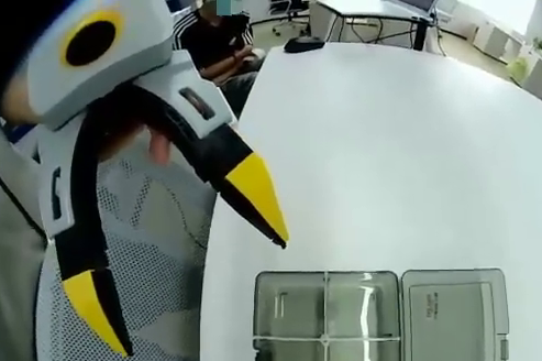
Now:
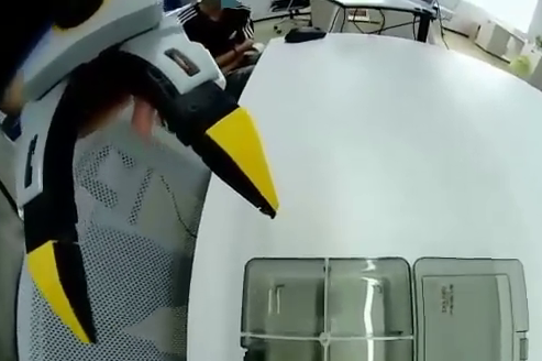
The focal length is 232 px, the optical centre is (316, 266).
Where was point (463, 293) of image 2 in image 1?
[447, 300]
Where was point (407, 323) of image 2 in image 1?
[395, 326]
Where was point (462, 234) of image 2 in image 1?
[449, 246]
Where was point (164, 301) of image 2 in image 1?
[176, 307]
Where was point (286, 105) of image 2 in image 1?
[286, 120]
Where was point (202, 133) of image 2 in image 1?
[222, 178]
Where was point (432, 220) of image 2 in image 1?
[421, 233]
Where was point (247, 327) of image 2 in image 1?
[258, 331]
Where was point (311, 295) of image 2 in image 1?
[312, 300]
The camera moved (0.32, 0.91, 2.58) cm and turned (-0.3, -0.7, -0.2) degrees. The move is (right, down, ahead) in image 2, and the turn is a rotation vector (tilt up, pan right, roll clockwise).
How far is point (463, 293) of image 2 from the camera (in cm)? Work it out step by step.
Match in image 1: (447, 300)
Lens distortion: too large to triangulate
Depth by eye ≈ 16.1 cm
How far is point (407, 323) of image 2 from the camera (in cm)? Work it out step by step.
Match in image 1: (395, 326)
Lens distortion: too large to triangulate
Depth by eye ≈ 15.4 cm
